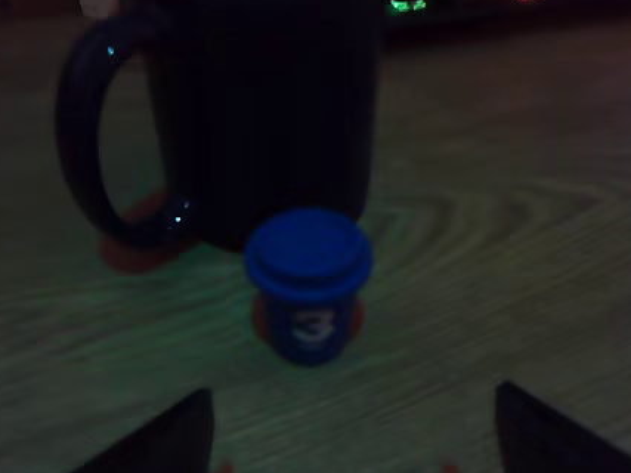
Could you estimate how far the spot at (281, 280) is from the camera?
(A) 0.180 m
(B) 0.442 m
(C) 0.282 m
(A)
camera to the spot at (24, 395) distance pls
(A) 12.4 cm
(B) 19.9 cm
(B)
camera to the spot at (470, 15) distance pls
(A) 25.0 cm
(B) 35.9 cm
(B)
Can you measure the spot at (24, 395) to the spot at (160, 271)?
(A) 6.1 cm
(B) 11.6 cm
(A)
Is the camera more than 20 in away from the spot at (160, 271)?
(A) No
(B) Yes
(A)
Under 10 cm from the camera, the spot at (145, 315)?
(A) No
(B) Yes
(A)
